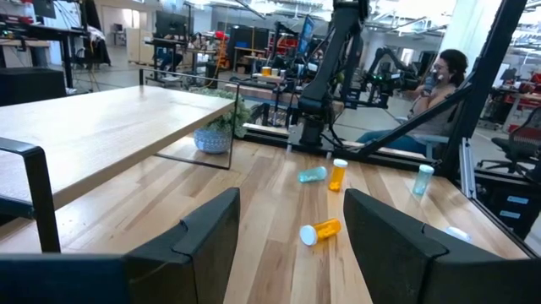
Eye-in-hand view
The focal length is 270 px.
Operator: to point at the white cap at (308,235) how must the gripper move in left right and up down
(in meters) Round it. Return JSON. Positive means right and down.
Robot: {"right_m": 0.04, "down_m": 0.18}
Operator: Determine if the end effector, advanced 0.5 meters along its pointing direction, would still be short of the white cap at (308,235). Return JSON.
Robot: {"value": false}
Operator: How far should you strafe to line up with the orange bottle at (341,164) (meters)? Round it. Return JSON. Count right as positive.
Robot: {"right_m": 0.12}
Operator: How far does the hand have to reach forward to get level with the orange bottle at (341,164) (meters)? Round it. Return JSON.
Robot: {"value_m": 0.40}
